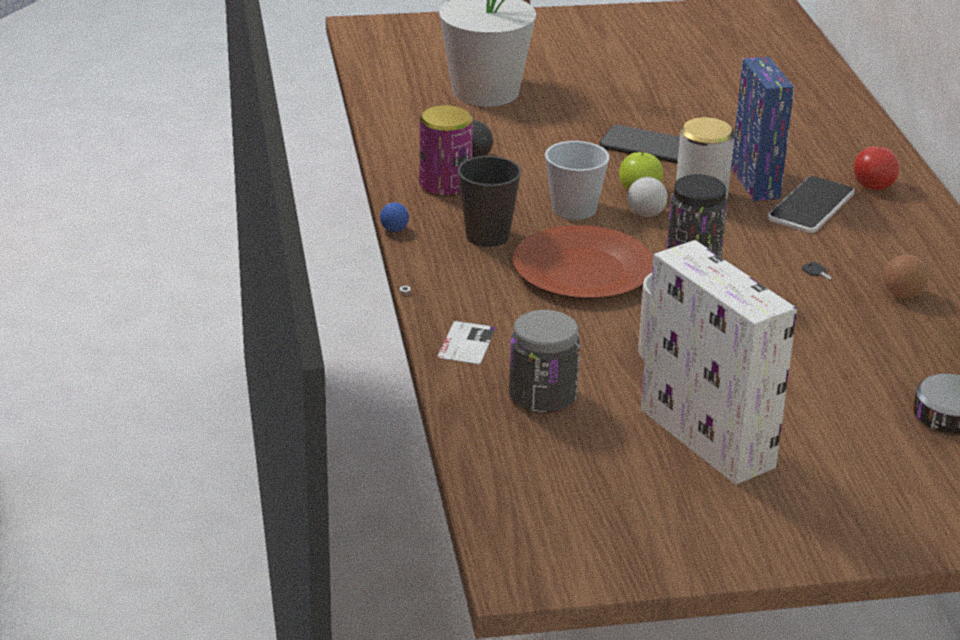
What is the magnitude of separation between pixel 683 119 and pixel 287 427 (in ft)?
3.50

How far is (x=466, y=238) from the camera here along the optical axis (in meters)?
2.55

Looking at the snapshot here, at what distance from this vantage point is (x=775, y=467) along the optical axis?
6.958 feet

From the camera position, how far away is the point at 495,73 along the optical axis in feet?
9.38

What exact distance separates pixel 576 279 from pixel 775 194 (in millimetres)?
377

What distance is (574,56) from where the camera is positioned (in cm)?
306.2

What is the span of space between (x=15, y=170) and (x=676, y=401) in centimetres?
238.0

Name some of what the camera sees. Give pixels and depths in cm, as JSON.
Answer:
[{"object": "ball", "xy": [906, 276], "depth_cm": 240.5}, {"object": "can", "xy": [443, 148], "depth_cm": 260.2}]

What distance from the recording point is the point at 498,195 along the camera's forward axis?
8.128 feet

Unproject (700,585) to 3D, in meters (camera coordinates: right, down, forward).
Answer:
(0.229, 0.275, 1.946)

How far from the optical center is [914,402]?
2.21 meters

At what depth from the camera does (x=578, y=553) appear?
1986 millimetres

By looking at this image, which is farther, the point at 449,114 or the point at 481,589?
the point at 449,114

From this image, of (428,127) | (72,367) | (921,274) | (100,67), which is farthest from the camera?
(100,67)

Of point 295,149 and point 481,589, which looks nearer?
point 481,589

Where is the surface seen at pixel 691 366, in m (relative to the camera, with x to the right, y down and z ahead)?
(0.237, 0.052, 2.099)

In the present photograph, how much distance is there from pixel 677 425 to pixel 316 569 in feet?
1.74

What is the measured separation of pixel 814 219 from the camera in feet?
8.53
